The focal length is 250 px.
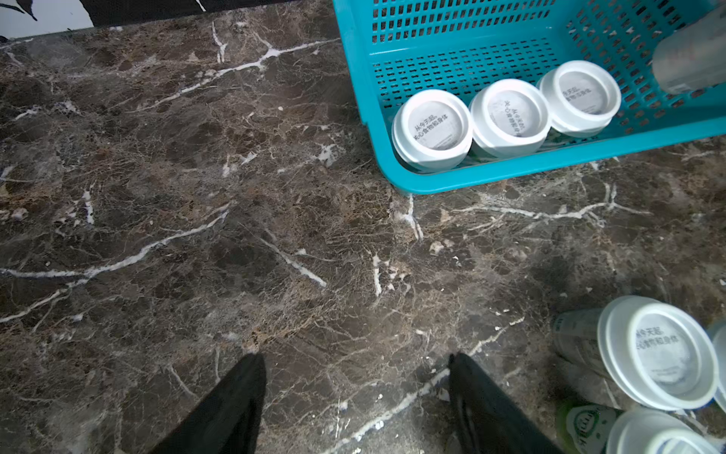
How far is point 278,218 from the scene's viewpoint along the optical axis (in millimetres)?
279

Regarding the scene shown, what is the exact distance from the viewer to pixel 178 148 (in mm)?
299

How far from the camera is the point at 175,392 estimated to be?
9.07 inches

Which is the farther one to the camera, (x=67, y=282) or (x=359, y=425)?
(x=67, y=282)

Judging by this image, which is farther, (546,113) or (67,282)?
(67,282)

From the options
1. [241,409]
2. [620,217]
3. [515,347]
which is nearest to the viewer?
[241,409]

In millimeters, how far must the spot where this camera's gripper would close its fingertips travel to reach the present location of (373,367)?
166

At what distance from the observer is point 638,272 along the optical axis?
0.894 feet

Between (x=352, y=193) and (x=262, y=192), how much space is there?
10.2cm

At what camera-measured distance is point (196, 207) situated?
280 mm

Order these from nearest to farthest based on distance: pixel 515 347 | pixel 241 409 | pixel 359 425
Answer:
pixel 241 409, pixel 359 425, pixel 515 347

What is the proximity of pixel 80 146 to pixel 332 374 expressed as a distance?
373mm

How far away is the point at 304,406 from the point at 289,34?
41.7cm

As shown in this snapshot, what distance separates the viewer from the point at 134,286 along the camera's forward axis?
25.5 cm

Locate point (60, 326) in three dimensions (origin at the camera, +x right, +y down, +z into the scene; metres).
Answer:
(-0.283, 0.096, 0.243)

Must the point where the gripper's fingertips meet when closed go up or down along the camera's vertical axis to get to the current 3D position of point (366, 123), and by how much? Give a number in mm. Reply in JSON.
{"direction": "up", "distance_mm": 119}

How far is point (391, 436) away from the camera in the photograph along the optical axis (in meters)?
0.226

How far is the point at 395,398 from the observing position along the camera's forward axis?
0.234 meters

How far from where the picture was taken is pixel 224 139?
30.4 centimetres

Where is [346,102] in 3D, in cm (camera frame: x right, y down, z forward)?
(-1.3, -13.9, 32.2)

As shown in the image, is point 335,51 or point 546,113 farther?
point 335,51

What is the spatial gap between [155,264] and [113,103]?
0.678 feet

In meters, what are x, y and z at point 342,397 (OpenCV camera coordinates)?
(-0.013, 0.152, 0.233)

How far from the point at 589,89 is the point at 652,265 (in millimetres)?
191

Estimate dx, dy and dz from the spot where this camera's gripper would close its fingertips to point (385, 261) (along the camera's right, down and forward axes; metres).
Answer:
(0.030, -0.010, 0.173)

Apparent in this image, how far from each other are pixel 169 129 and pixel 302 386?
30.9cm

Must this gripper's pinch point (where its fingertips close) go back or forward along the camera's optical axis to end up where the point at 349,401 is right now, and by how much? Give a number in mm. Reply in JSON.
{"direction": "forward", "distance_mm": 137}
